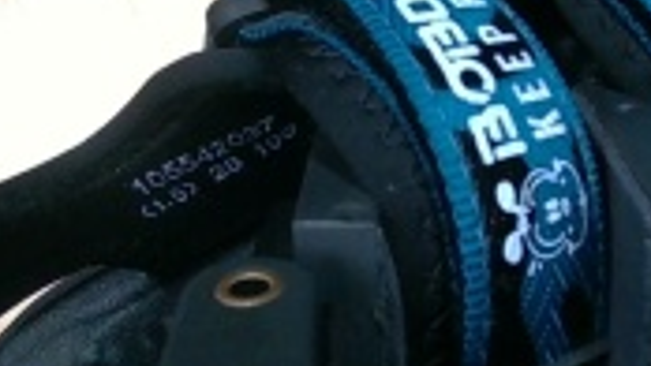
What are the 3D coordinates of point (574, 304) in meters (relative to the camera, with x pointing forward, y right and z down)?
(0.076, 0.024, 0.011)

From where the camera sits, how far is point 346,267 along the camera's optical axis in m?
0.073

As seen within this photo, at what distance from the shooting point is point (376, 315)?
7.3 centimetres

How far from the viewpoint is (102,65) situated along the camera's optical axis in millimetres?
402

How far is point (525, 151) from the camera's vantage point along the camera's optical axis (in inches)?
2.87

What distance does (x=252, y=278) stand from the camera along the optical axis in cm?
7.1

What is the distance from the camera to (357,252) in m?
0.072

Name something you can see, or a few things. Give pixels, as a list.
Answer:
- shoe (503, 95)

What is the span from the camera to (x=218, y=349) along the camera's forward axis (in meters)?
0.063

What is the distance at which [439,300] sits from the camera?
0.241 feet

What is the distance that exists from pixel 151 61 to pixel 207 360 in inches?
13.82

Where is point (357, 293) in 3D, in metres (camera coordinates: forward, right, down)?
(0.073, 0.003, 0.010)
